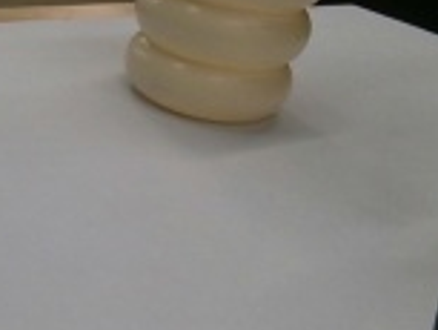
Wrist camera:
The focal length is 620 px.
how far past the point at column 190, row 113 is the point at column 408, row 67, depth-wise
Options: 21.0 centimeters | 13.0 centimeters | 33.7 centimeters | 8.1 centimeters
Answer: 21.0 centimeters
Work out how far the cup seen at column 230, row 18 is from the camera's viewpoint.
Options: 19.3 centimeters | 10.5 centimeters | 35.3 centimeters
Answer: 35.3 centimeters
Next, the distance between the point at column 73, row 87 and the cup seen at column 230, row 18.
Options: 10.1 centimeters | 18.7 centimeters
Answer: 10.1 centimeters
